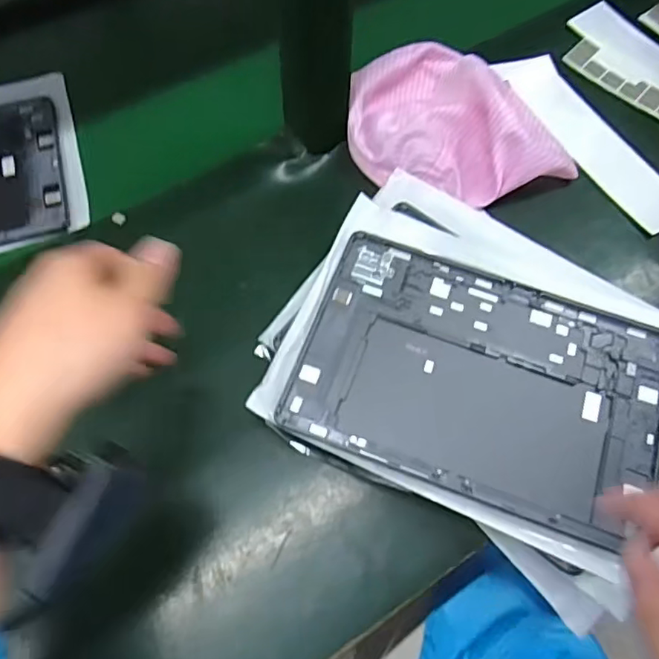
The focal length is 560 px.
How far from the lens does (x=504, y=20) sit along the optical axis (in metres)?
0.663

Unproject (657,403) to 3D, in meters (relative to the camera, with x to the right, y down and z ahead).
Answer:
(0.234, 0.052, 0.401)

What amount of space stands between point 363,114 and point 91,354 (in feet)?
1.214

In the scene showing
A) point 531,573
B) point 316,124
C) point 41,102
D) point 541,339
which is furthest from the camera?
point 41,102

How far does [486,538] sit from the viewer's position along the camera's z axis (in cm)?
38.9

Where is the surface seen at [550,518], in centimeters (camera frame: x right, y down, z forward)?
(14.3, 12.2, 36.5)

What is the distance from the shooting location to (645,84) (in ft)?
1.917

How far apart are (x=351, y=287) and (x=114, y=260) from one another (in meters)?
0.183

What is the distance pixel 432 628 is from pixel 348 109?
0.465 m

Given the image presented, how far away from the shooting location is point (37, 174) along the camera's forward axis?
52.8 centimetres

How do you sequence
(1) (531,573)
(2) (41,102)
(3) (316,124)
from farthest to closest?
(2) (41,102) → (3) (316,124) → (1) (531,573)

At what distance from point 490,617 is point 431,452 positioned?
0.214 m

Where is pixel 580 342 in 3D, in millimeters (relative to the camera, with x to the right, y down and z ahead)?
(189, 9, 422)

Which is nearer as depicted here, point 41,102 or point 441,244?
point 441,244

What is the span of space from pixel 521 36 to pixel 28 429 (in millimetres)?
644

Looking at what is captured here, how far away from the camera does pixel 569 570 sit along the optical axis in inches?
14.27

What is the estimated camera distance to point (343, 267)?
44.3 centimetres

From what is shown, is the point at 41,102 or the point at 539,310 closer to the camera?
the point at 539,310

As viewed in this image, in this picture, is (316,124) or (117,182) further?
(117,182)

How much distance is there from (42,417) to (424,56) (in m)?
0.484

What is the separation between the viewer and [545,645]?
50.0 centimetres

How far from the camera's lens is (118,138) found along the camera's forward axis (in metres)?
0.577

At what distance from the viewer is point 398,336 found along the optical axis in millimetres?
421
